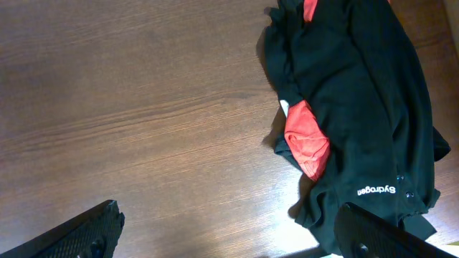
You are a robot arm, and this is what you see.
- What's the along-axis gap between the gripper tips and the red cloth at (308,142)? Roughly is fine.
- Approximately 30 cm.
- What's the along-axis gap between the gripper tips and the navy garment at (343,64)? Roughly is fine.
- Approximately 35 cm.
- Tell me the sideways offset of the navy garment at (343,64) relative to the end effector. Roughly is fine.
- 20 cm to the right or so.
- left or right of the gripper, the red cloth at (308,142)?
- From what I can see, right.
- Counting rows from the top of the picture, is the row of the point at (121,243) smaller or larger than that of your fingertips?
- The row number is larger for the point at (121,243).
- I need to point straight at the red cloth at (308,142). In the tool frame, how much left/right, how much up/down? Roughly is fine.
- It's 14 cm to the right and 13 cm down in the gripper's frame.
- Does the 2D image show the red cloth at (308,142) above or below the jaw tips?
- The red cloth at (308,142) appears above the jaw tips in the 2D image.
